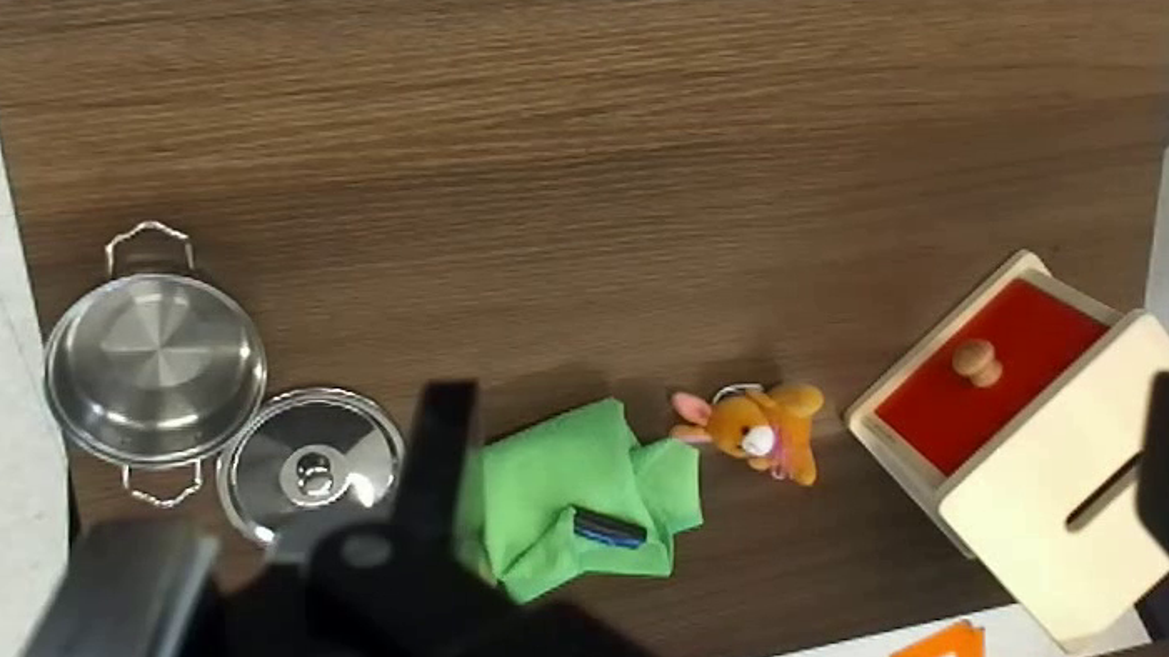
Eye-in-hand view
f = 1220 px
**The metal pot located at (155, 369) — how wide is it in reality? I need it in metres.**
~0.099 m

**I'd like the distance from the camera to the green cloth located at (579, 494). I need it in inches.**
~26.0 in

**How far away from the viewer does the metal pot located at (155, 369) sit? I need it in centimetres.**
~60.8 cm

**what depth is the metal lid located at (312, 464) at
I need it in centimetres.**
~64.5 cm

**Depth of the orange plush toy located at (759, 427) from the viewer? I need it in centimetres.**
~67.7 cm

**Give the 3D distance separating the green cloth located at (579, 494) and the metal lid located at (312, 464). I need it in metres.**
~0.142 m

